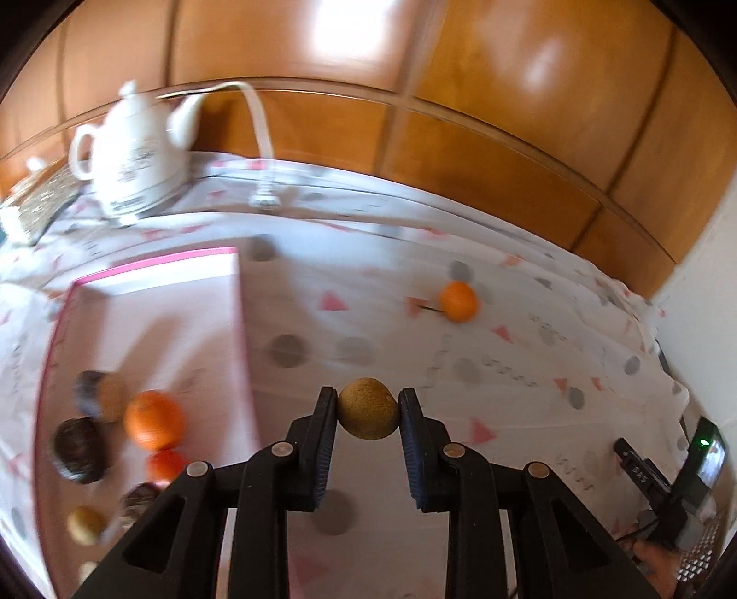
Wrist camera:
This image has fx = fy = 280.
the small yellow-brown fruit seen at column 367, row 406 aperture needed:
2.4 centimetres
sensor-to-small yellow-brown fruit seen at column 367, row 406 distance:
10.8 centimetres
